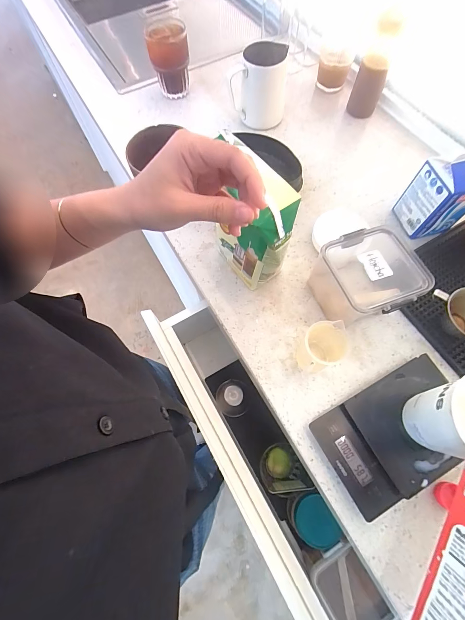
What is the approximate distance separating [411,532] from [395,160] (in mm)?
603

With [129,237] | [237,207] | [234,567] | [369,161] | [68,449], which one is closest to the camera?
[68,449]

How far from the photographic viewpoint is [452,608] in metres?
0.19

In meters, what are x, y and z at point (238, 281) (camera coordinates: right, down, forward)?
(0.010, -0.046, 0.466)

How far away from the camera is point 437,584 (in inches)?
8.12

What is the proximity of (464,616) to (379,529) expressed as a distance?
0.17 metres

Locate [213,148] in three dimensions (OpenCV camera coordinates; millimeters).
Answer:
(-13, -106, 189)

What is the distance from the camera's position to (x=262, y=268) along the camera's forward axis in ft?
1.33

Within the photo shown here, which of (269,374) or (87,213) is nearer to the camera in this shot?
(87,213)

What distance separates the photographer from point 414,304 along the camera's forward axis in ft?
1.44

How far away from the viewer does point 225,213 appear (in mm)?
204

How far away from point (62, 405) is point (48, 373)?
21 mm

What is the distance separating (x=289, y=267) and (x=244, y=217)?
282mm

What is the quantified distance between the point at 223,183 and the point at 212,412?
374mm

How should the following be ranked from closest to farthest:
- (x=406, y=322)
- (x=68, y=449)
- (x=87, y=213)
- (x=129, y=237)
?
(x=68, y=449) → (x=87, y=213) → (x=406, y=322) → (x=129, y=237)

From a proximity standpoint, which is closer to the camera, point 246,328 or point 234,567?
point 246,328

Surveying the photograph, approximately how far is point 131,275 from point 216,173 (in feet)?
4.04

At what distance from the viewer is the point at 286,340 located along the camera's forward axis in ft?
1.41

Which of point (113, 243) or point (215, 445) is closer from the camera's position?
point (215, 445)

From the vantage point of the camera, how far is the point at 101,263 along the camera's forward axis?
1.38 m

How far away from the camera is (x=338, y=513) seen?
34.5 cm

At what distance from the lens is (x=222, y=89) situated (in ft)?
2.17

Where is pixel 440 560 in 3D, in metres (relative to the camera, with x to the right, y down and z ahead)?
(0.153, 0.184, 0.212)
